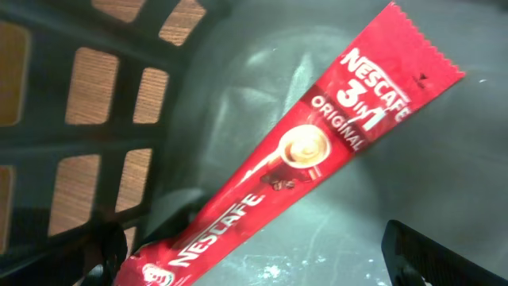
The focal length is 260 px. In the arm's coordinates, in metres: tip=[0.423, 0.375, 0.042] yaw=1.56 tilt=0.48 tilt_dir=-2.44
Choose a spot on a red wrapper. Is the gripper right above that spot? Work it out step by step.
Red wrapper: pixel (390, 72)
Going straight down, the gripper lands at: (267, 214)
Offset right in the picture ≈ 0.047 m
Offset up in the picture ≈ 0.062 m
Picture right, in the arm's axes = (cos(yaw), sin(yaw)) = (cos(1.56), sin(1.56)) = (0.011, 1.000)
Picture up, in the arm's axes = (-sin(yaw), cos(yaw)) = (-1.000, 0.011)
Move = offset right × picture right + offset up × picture up = 0.047 × (0.011, 1.000) + 0.062 × (-1.000, 0.011) = (-0.061, 0.048) m
Target = tip + move = (0.423, 0.375) + (-0.061, 0.048) = (0.362, 0.423) m
Distance to move = √((-0.061)² + 0.048²) = 0.078 m
Lined up (within 0.02 m)? 0.078 ≥ 0.02, so no
